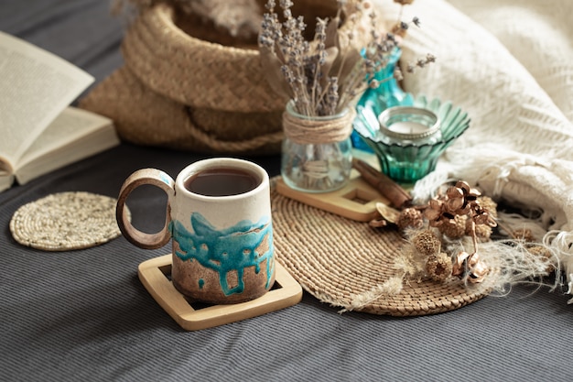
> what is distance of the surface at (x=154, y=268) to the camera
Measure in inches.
39.6 in
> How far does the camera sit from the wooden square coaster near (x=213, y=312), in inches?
37.5 in
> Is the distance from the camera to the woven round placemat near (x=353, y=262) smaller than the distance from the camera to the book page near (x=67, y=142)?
Yes
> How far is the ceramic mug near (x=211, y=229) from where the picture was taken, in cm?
92.7 cm
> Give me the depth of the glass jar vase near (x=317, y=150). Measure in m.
1.117 m
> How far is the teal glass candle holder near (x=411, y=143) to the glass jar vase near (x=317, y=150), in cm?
9.4 cm
